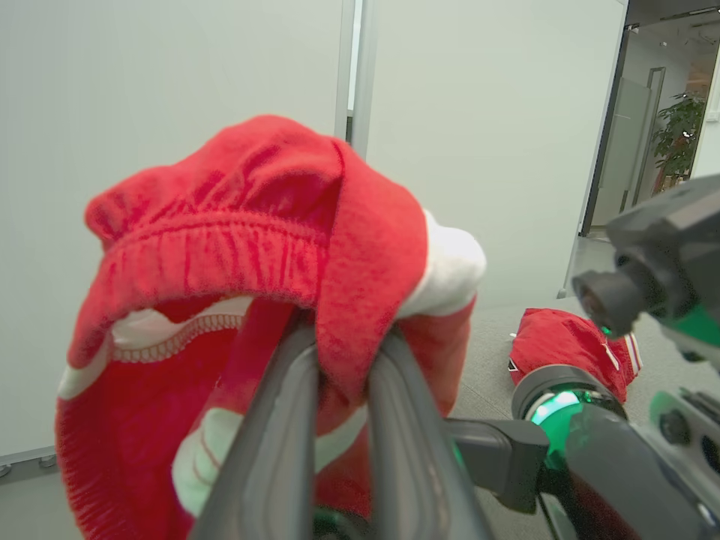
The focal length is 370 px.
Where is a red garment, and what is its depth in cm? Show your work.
Location: (570, 345)
Edges: (512, 343), (639, 363)
Size in pixels = √((639 − 512)² + (363 − 343)²) = 129 px
Actual size ≈ 16.1 cm
Depth = focal length × actual size / size in pixels = 370 × 16.1 / 129 = 46.2 cm
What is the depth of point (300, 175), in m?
0.08
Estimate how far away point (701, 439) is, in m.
0.10
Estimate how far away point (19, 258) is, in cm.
58.3
